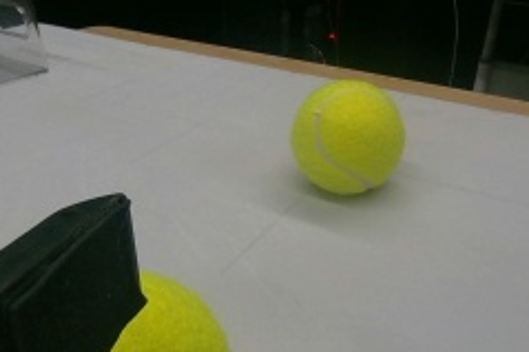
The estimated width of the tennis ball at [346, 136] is 6.3 centimeters.
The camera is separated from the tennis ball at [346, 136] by 25.2 centimeters.
